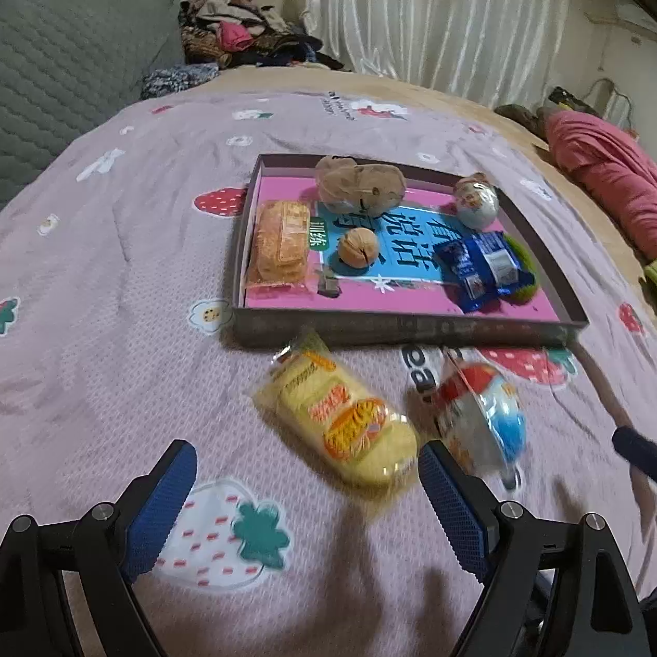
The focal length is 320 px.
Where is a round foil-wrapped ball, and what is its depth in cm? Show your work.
Pixel: (360, 243)
Edge pixels: (337, 248), (379, 248)
Size in pixels = 379 - 337 = 42 px
Actual size: about 3.2 cm
Distance = focal length * actual size / size in pixels = 320 * 3.2 / 42 = 24.4 cm
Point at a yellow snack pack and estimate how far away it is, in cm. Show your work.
Pixel: (354, 428)
Edge pixels: (312, 446), (366, 388)
Size in pixels = sqrt((366 - 312)^2 + (446 - 388)^2) = 79 px
Actual size: about 4.0 cm
Distance = focal length * actual size / size in pixels = 320 * 4.0 / 79 = 16.2 cm
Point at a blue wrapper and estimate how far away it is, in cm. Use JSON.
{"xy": [487, 268], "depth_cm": 22.4}
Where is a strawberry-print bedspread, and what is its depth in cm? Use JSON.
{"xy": [74, 344], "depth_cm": 18.6}
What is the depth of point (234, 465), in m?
0.16
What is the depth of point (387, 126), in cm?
46.2
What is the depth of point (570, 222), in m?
0.37
